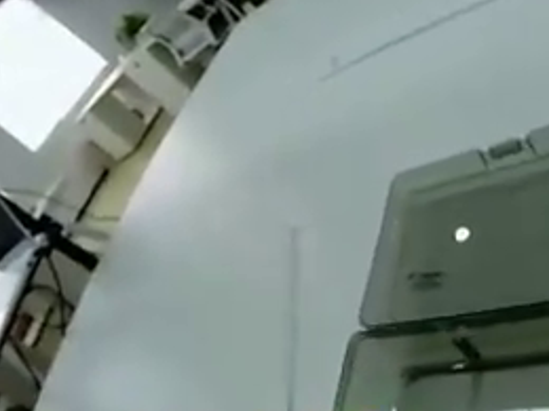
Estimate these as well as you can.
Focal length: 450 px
the spot at (442, 374) distance from viewpoint:
21 centimeters
the spot at (490, 386) distance from viewpoint:
19 centimeters
the spot at (547, 376) distance from viewpoint:
17 centimeters
the spot at (309, 298) distance from viewpoint:
33 centimeters
the spot at (159, 201) distance from viewpoint:
71 centimeters
the spot at (74, 178) distance from viewpoint:
460 centimeters
